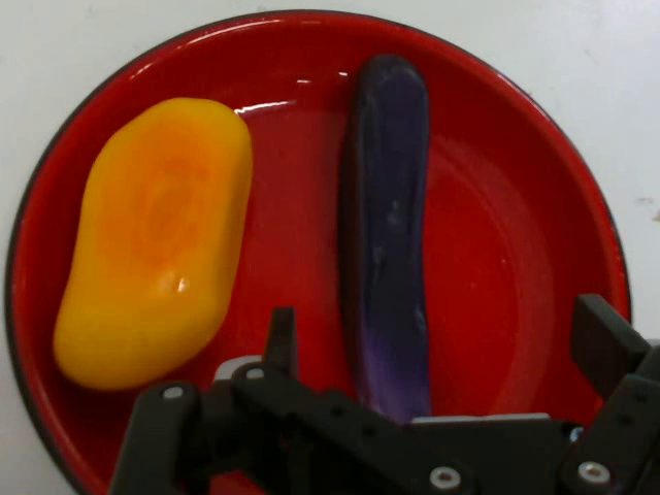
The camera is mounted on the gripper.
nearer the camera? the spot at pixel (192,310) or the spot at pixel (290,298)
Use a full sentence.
Checking the spot at pixel (192,310) against the spot at pixel (290,298), the one with less depth is the spot at pixel (192,310).
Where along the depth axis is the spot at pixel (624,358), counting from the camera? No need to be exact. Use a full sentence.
The distance between the lens and the spot at pixel (624,358) is 15 centimetres.
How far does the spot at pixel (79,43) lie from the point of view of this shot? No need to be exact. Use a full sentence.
Seen from the camera, the spot at pixel (79,43) lies at a depth of 33 centimetres.
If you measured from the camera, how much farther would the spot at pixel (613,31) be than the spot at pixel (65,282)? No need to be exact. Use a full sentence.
The spot at pixel (613,31) is more remote from the camera than the spot at pixel (65,282) by 12 centimetres.
